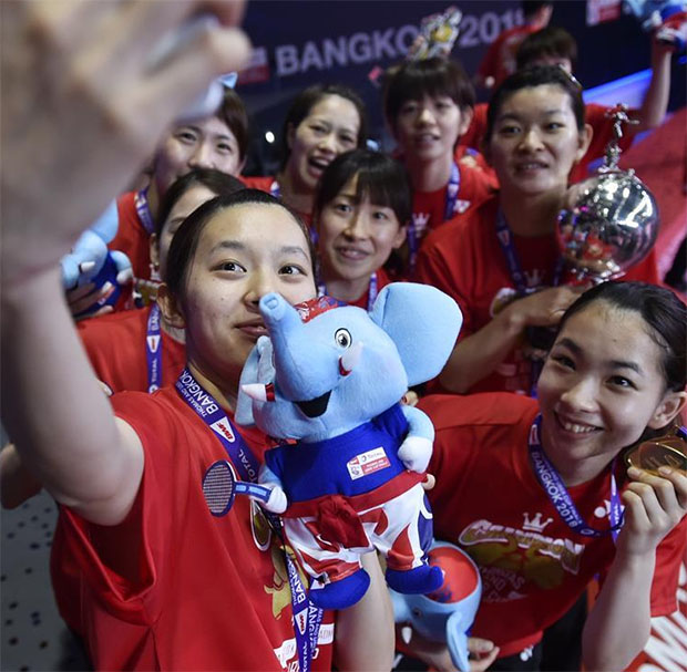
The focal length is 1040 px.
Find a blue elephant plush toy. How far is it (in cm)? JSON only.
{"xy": [350, 431], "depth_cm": 133.1}
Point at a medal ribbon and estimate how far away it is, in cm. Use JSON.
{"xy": [521, 280], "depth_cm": 218.0}
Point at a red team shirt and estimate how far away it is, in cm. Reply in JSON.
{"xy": [522, 521], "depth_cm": 180.5}
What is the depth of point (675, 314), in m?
1.71
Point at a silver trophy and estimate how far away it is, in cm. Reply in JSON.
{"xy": [608, 216], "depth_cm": 190.9}
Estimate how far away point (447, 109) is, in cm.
264.9
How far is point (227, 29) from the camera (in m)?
1.04
